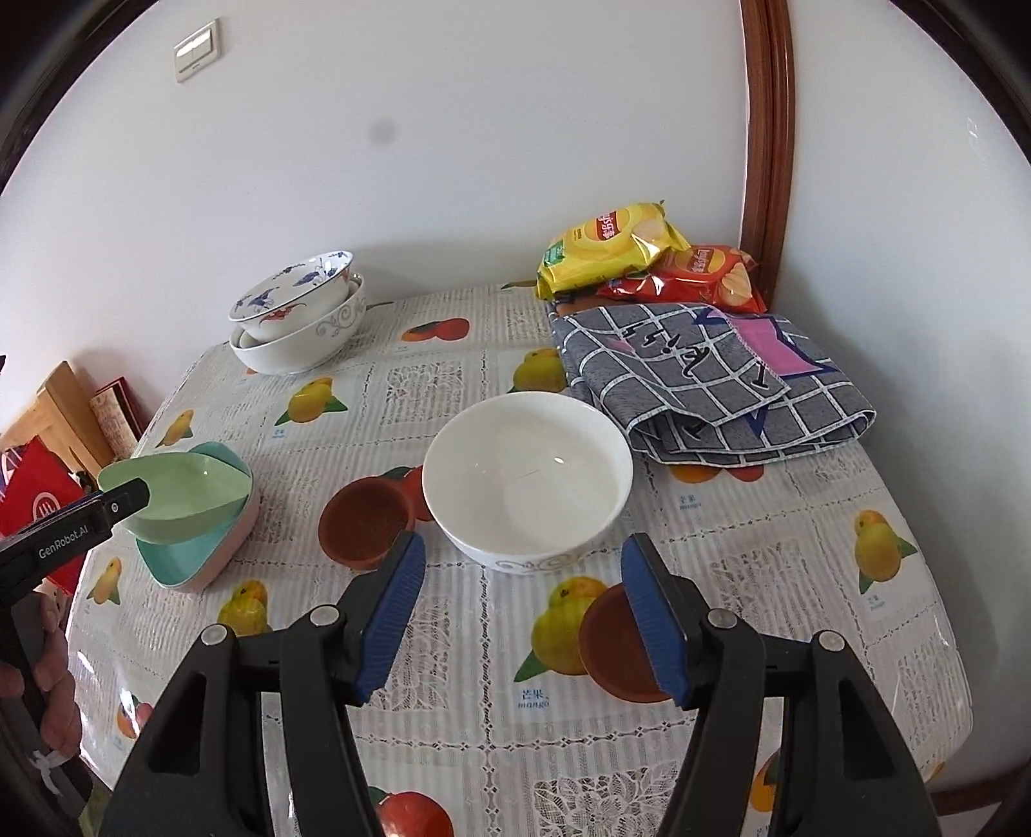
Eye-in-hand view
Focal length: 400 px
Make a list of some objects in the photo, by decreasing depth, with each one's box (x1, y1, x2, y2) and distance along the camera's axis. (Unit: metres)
- yellow chip bag: [537, 203, 689, 299], 0.403 m
- large white bowl: [230, 274, 367, 375], 0.387 m
- red chip bag: [596, 245, 767, 314], 0.382 m
- large white bowl: [229, 250, 353, 343], 0.370 m
- gray checkered cloth: [550, 304, 876, 467], 0.309 m
- large white bowl: [422, 391, 633, 574], 0.268 m
- small brown bowl: [318, 476, 416, 570], 0.260 m
- small brown bowl: [579, 584, 670, 703], 0.182 m

